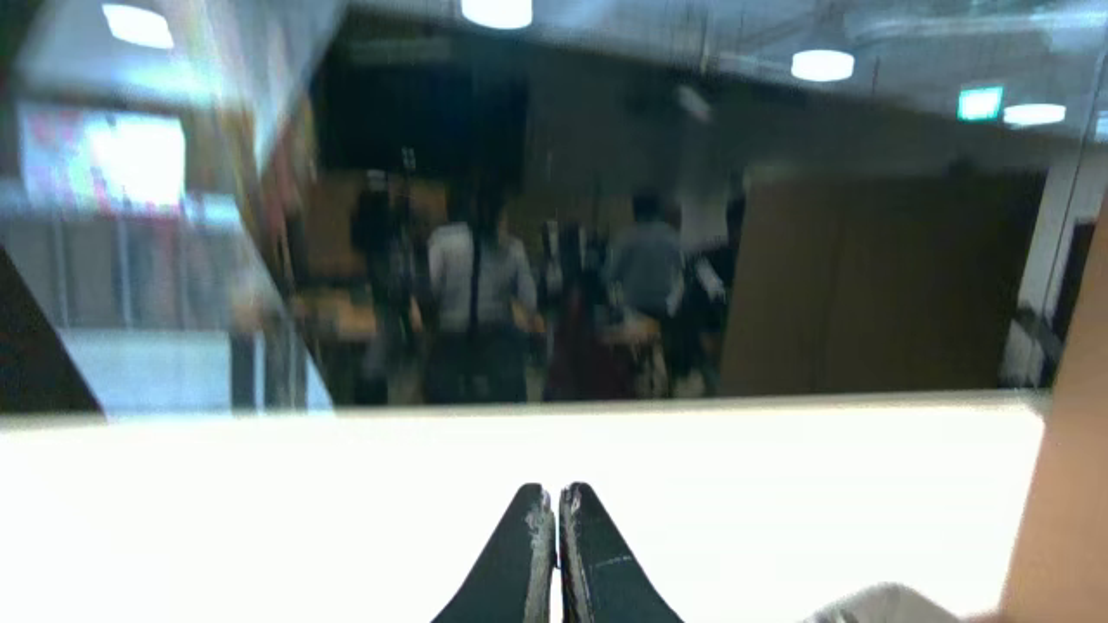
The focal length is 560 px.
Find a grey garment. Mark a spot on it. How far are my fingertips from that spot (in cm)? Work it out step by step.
Where the fingertips would meet: pixel (553, 511), depth ≈ 9.5 cm
Grey garment: pixel (644, 262), depth ≈ 68.3 cm
Ahead = object depth - fingertip depth = 68.3 - 9.5 = 58.8 cm
Right of the fingertips ≈ 10.5 cm
Down from the fingertips ≈ -9.4 cm
Total distance = √(ahead² + right² + down²) = √(58.8² + 10.5² + (-9.4)²) = 60.5 cm
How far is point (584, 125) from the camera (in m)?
0.622
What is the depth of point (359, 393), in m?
0.612
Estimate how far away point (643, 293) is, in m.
0.691
